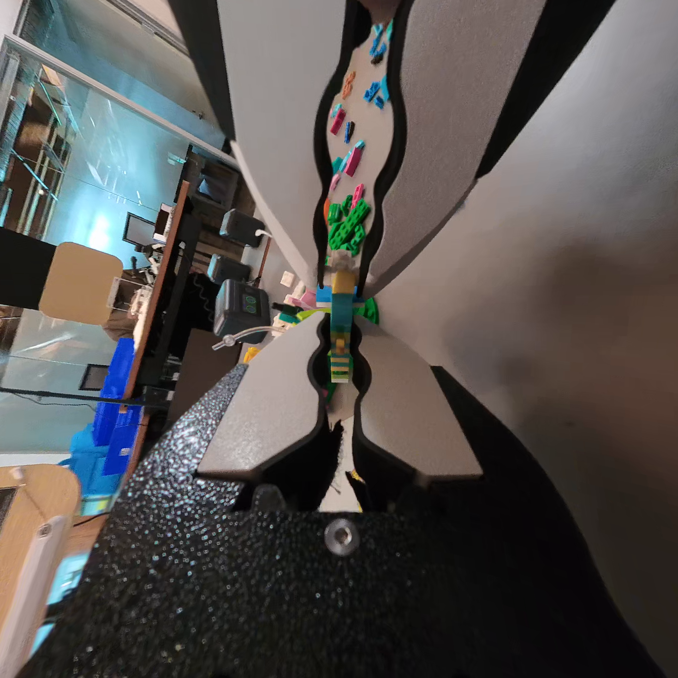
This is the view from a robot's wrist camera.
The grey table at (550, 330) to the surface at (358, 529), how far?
Approx. 0.108 m.

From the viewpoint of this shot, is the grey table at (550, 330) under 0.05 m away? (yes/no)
No.

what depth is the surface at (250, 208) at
Approx. 3.931 m.

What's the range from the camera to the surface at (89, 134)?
Approx. 2.925 m.

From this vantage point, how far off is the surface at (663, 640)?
Approx. 0.075 m.

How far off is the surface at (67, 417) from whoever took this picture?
Approx. 2.997 m.

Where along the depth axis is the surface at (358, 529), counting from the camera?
Approx. 0.051 m.

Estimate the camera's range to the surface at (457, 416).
Approx. 0.077 m.

